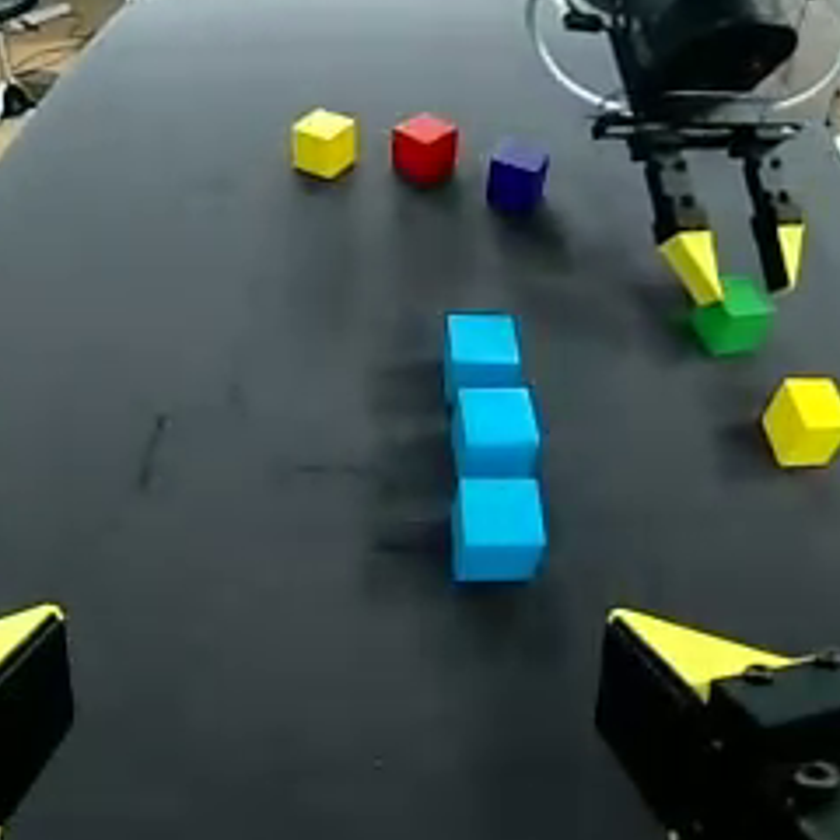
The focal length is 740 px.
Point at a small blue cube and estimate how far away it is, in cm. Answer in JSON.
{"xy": [495, 512], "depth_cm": 26.6}
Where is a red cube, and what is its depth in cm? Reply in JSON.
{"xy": [425, 145], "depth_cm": 44.6}
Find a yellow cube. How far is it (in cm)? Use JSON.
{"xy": [806, 421], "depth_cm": 28.6}
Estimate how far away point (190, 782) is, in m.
0.224
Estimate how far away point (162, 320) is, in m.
0.383
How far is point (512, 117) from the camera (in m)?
0.531
